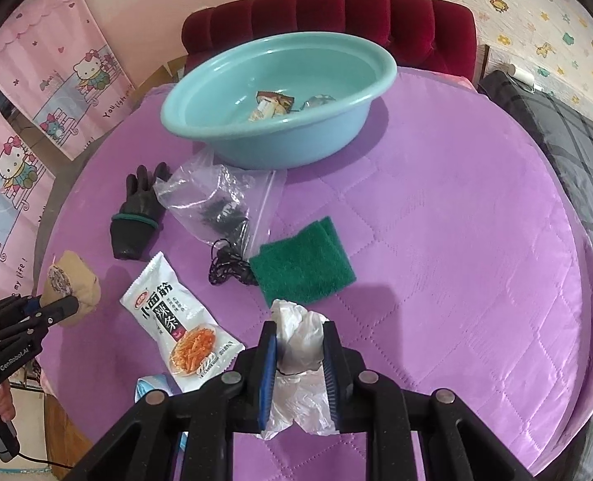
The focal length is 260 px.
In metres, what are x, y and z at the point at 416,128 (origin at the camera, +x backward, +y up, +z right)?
(-0.276, 0.146, 0.151)

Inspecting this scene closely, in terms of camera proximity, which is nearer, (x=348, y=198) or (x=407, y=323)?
(x=407, y=323)

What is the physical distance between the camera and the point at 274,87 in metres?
0.348

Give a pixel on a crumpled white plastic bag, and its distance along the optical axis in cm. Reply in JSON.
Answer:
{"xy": [299, 336], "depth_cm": 10.8}

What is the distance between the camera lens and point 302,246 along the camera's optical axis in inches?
8.41

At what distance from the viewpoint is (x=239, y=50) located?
0.301 meters

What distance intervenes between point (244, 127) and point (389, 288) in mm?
171

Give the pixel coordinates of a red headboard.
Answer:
[328,14]

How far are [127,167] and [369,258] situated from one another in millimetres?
401

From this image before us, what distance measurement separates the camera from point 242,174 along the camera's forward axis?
0.245 m

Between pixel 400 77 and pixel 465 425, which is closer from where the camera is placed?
pixel 465 425

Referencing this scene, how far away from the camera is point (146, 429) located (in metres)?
0.047

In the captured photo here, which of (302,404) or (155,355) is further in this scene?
(155,355)

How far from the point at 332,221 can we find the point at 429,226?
91mm

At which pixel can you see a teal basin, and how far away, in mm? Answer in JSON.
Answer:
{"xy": [279, 97], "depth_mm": 313}

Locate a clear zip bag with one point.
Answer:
(217,200)

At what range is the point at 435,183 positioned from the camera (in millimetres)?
232

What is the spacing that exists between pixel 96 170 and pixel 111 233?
0.848 ft

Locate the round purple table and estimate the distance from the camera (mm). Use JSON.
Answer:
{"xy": [448, 224], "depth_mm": 208}

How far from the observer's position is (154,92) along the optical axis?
0.455 m

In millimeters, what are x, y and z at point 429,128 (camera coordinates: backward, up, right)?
(-273, 148, 170)

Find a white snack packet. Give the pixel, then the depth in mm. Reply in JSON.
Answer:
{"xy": [179, 319], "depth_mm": 202}

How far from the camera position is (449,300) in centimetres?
17.7
